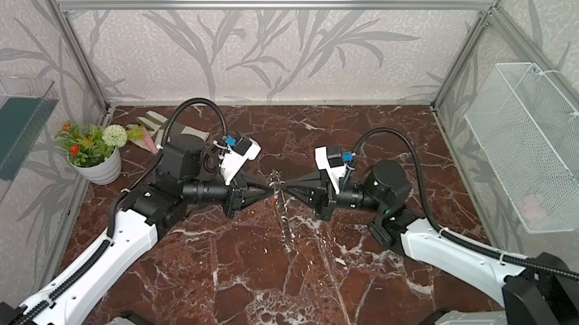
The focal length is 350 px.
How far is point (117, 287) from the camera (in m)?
0.85
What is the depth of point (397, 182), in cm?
60.6
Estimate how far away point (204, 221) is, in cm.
95.8
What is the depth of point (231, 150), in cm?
63.0
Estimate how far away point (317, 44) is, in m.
1.11
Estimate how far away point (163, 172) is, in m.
0.58
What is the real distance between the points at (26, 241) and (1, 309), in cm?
54.7
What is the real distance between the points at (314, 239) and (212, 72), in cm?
63.1
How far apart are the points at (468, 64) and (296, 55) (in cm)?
54.6
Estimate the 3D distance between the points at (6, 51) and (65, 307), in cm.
66.2
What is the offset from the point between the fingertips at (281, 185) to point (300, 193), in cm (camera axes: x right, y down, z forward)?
3.8, 1.7, 0.4
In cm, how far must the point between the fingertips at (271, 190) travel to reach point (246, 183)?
6.9
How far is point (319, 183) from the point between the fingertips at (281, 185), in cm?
7.8
